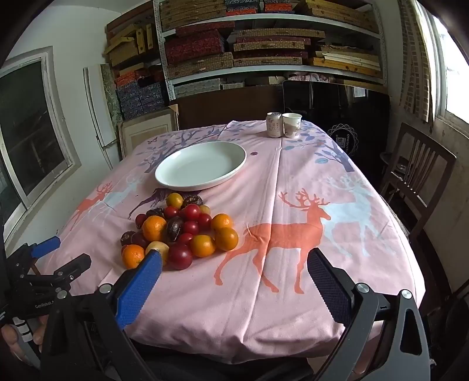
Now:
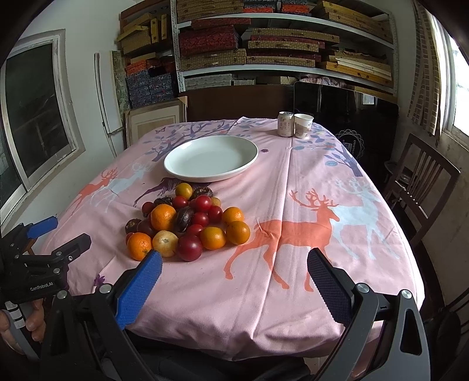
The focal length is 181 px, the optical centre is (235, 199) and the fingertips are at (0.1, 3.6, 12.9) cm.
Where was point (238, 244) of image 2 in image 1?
[227, 250]
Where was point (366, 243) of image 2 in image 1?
[359, 241]
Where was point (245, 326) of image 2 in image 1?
[235, 331]
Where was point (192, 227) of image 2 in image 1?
[183, 236]
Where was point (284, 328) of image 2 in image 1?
[274, 331]
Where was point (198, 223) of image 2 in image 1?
[188, 232]
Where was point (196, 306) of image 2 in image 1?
[189, 312]
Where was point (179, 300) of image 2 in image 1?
[173, 307]
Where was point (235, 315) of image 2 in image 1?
[225, 320]
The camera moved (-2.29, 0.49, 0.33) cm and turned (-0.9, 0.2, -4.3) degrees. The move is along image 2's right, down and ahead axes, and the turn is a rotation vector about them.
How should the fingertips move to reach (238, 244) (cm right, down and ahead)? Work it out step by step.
Match in image 1: (227, 250)
Lens distortion: small
With the camera's turn undone = (227, 250) rotated by (0.9, -0.2, 4.3) degrees = (223, 246)
Shift in x = 223 − 238 = -15 px
Pixels from centre = 223 − 235 = -12 px
Depth = (focal length × move right − pixels from centre × move ahead) / shift = (181 × (-2.29) − (-12) × 0.33) / (-15) = (-414.49 − (-3.96)) / (-15) = -410.53 / (-15) = 27.4 cm
Right of the camera = (x − centre x) × depth / focal length = (238 − 235) × 27.4 / 181 = 0.5 cm
Down from the camera = (y − centre y) × depth / focal length = (244 − 199) × 27.4 / 181 = 6.8 cm
Offset = (right, down, depth) − fingertips = (0.5, 6.8, 27.4) − (0.1, 3.6, 12.9) = (0.4, 3.2, 14.5) cm
Between the fingers? no
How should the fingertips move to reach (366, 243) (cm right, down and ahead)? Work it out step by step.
Match in image 1: (359, 241)
Lens distortion: too large to triangulate
Depth by eye ≈ 24.5 cm
Right of the camera ≈ 22.5 cm
Down from the camera ≈ 7.6 cm
Offset = (right, down, depth) − fingertips = (22.5, 7.6, 24.5) − (0.1, 3.6, 12.9) = (22.4, 4.0, 11.6) cm
Between the fingers? no
